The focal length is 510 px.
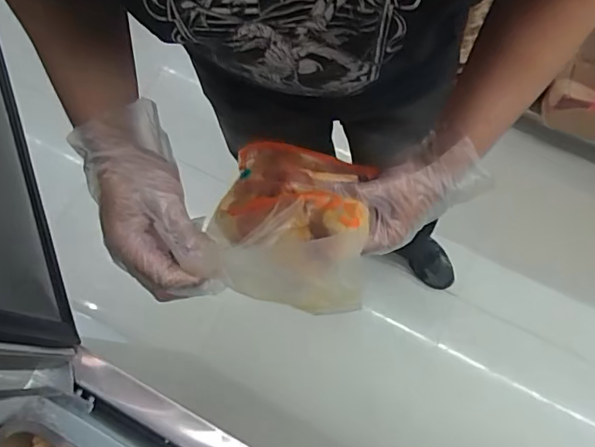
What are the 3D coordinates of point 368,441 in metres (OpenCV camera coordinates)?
(0.243, 0.741, 1.745)

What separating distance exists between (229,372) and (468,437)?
2.996ft

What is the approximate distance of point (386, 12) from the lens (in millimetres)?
386

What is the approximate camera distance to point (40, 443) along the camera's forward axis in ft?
1.631

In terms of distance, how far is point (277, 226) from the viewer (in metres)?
0.478

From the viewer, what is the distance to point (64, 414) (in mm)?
517

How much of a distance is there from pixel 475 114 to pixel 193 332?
4.026 feet

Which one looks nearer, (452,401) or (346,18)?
(346,18)

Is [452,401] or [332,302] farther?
[452,401]

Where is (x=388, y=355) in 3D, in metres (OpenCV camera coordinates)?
(0.351, 0.509, 1.985)

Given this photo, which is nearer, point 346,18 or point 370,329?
point 346,18

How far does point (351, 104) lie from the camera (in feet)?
2.370

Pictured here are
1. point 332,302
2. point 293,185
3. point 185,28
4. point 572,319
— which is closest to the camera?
point 185,28

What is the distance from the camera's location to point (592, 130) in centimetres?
139.2

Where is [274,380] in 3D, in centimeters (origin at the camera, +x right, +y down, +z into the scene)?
(-7.7, 52.6, 172.7)

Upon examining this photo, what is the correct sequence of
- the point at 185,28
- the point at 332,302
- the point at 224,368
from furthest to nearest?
the point at 224,368 → the point at 332,302 → the point at 185,28

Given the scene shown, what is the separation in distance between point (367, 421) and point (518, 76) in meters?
1.554

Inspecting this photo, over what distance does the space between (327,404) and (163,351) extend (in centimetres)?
64.2

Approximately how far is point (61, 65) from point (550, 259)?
1.846 m

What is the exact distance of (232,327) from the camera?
5.605 ft

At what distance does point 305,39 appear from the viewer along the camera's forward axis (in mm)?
447

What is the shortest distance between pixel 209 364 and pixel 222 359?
0.064 metres

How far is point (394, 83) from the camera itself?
2.255 ft
